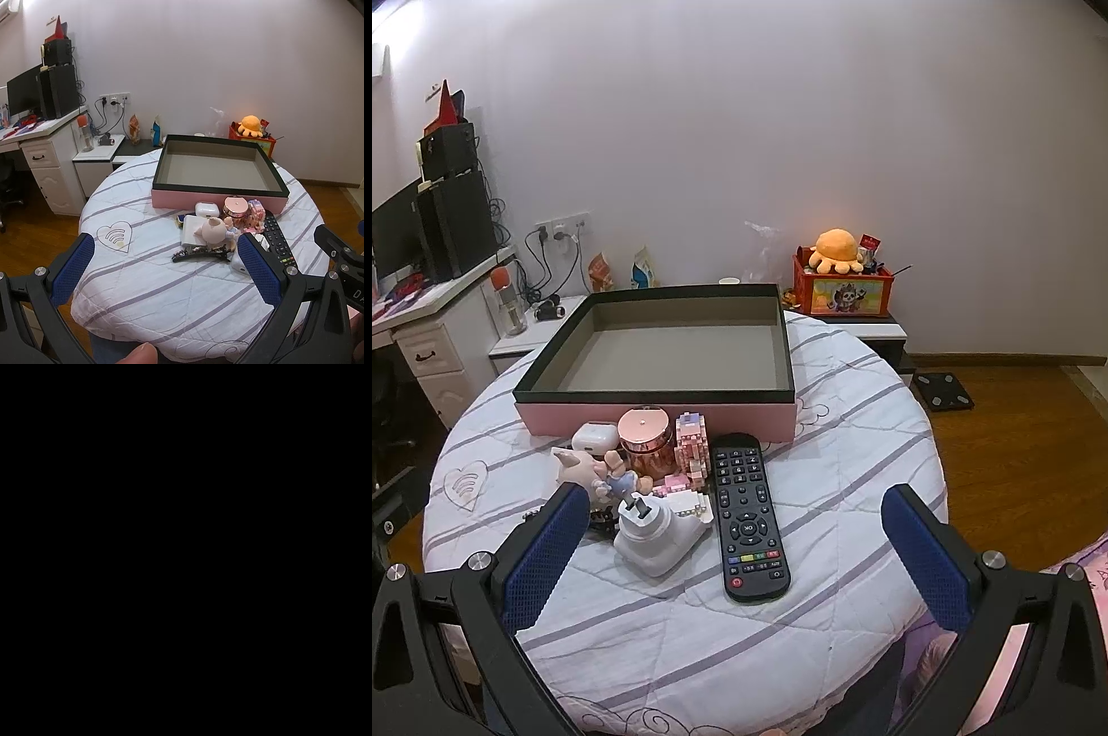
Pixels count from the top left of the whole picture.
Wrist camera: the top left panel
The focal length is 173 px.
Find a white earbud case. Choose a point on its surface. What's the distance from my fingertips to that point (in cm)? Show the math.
Where the fingertips would meet: at (164, 229), depth ≈ 13.1 cm
White earbud case: at (206, 209), depth ≈ 29.4 cm
Forward = object depth − fingertip depth = 29.4 − 13.1 = 16.3 cm
Right of the fingertips ≈ 7.4 cm
Down from the fingertips ≈ 0.8 cm
Total distance = √(forward² + right² + down²) = √(16.3² + 7.4² + 0.8²) = 17.9 cm
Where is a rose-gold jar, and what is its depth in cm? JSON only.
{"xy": [236, 209], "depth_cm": 27.8}
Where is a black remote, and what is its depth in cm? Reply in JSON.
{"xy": [278, 241], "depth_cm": 25.2}
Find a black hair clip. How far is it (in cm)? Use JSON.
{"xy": [201, 255], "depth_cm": 25.0}
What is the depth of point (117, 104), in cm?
120.8
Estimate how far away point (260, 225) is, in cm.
26.6
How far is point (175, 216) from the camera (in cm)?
32.9
